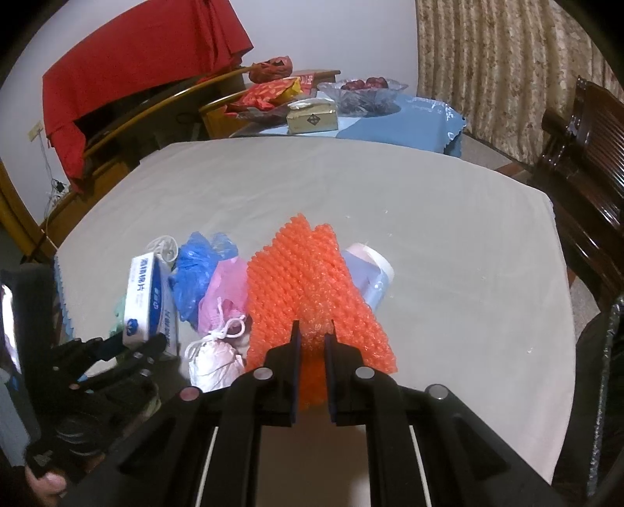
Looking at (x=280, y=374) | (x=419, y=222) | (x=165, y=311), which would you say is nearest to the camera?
(x=280, y=374)

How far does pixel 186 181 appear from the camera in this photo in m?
0.477

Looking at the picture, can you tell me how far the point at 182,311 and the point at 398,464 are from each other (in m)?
0.225

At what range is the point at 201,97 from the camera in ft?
3.082

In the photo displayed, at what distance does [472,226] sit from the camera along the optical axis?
0.838 ft

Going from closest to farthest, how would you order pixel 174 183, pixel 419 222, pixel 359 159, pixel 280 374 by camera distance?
1. pixel 280 374
2. pixel 419 222
3. pixel 359 159
4. pixel 174 183

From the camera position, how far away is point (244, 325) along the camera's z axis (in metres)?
0.177

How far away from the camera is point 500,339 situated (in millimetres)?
166

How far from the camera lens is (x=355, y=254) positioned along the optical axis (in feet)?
0.638

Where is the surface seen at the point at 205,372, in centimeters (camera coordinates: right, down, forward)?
(-7.9, 7.8, 15.2)

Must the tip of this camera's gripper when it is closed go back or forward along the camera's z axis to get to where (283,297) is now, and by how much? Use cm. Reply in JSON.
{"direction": "forward", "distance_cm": 2.1}

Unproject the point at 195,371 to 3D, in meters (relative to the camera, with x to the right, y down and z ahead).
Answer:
(-0.088, 0.079, 0.152)

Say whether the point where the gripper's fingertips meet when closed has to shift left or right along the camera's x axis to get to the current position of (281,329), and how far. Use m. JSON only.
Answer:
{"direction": "left", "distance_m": 0.020}

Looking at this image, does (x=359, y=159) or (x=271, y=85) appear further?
(x=271, y=85)

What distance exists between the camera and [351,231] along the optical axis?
281 mm

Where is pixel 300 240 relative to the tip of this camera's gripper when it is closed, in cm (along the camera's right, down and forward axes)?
(-1.0, -5.5, 4.5)

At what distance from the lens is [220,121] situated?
101.2cm

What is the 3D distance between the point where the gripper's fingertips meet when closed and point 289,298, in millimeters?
29

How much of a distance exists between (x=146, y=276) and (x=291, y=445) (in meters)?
0.206

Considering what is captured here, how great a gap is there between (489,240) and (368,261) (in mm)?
184

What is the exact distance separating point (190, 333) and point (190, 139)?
4.642ft

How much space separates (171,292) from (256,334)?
5.89 inches

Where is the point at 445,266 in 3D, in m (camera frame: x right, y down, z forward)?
(0.141, 0.000, 0.228)

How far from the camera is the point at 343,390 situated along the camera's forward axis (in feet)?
0.236

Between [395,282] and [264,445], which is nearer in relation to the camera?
[264,445]

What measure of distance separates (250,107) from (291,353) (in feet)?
2.044
